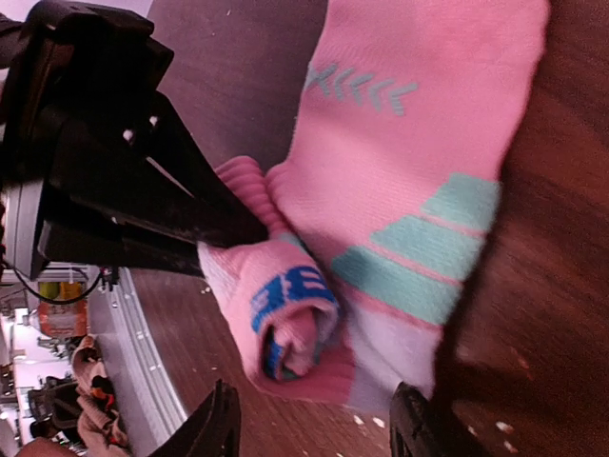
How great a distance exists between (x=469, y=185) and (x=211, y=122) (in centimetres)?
16.8

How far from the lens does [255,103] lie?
0.534 feet

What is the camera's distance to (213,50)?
0.209 meters

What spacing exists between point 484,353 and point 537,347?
0.052 feet

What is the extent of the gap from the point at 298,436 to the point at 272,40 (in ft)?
0.667

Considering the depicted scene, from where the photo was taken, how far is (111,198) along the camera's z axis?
81 millimetres

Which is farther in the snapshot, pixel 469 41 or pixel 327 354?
pixel 327 354

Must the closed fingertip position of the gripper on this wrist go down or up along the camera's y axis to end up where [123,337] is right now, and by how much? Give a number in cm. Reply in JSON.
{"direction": "down", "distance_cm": 9.7}

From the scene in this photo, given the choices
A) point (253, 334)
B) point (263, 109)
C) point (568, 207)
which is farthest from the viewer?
point (263, 109)

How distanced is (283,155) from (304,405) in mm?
113

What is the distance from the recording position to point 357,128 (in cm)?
10.8

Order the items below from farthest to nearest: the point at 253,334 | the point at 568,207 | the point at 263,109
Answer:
the point at 263,109 → the point at 253,334 → the point at 568,207

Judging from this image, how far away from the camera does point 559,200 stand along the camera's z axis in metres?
0.066

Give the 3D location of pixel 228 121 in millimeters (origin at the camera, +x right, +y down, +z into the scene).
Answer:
(-48, -62, 181)

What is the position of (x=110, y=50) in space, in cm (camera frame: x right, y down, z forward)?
(-6.6, -5.8, 8.2)

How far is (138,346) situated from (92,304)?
1.404 ft

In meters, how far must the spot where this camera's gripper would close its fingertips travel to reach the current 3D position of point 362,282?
0.041

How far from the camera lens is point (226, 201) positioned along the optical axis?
0.116 metres

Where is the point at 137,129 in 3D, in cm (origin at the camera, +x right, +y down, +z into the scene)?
(-6.3, -3.6, 10.3)

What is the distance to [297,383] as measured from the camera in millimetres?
94

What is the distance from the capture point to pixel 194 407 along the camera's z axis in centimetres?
21.3

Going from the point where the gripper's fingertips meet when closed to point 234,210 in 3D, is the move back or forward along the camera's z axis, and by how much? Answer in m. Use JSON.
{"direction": "forward", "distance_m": 0.023}

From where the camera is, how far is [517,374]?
0.071 meters

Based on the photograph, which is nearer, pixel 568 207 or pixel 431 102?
pixel 568 207

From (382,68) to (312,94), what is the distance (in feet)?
0.106

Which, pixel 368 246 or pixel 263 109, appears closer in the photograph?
pixel 368 246

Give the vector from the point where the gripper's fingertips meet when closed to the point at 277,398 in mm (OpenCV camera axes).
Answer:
(-17, 29, 50)
